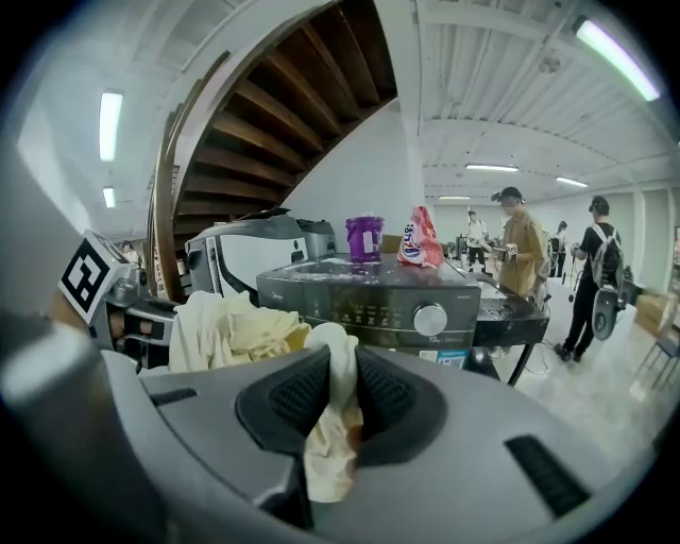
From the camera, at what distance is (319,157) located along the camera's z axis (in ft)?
5.290

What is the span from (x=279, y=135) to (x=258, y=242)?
120.6 centimetres

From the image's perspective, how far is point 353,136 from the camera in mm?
1456

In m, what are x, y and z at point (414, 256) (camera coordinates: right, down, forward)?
(0.220, -0.045, 0.478)

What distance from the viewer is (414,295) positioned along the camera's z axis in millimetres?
292

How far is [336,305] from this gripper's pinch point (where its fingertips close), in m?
0.246

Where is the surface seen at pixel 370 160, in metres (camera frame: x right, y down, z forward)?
(0.272, -1.165, 1.496)

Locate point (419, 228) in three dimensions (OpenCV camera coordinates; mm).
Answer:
(220, -124, 441)

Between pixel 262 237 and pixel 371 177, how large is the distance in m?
1.371

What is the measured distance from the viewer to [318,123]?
1.210m

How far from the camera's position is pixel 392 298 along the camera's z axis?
0.307 metres

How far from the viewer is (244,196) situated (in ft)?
4.689

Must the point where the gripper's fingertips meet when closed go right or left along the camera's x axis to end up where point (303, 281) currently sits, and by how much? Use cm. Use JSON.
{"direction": "left", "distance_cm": 9.3}

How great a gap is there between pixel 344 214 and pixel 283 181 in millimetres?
810

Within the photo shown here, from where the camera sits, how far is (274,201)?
183.9cm

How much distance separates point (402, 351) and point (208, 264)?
906 mm

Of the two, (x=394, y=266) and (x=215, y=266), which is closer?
(x=394, y=266)

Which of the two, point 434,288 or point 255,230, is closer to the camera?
point 434,288

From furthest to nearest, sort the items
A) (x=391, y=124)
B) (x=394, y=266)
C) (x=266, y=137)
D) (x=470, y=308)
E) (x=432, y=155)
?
(x=432, y=155), (x=391, y=124), (x=266, y=137), (x=394, y=266), (x=470, y=308)

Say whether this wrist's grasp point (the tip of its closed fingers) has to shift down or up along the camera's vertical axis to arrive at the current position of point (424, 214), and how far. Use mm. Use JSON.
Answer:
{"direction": "up", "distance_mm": 216}

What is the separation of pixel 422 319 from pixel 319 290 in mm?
226

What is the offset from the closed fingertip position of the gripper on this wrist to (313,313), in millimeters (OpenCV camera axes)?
(-67, 52, 273)

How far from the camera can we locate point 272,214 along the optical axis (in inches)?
32.07

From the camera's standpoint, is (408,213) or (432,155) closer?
(408,213)

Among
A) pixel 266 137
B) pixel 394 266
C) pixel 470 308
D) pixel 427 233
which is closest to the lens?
pixel 470 308

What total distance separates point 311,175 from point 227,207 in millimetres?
1019

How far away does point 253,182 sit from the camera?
146.7cm
